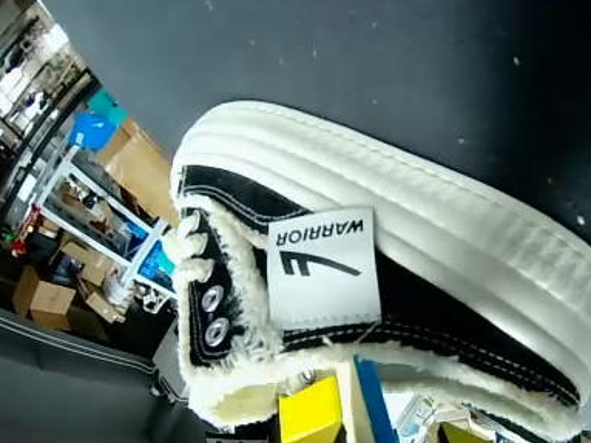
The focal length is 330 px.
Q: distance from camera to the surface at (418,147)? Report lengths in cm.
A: ~9.6 centimeters.
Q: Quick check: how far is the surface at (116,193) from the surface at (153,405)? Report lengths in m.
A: ~2.472 meters.
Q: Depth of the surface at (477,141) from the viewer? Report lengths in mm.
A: ~75 millimeters.
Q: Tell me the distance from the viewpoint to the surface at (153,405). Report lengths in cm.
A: ~324.0 centimeters.
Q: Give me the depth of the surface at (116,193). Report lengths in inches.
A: ~98.7 inches.
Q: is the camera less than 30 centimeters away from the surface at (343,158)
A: Yes.
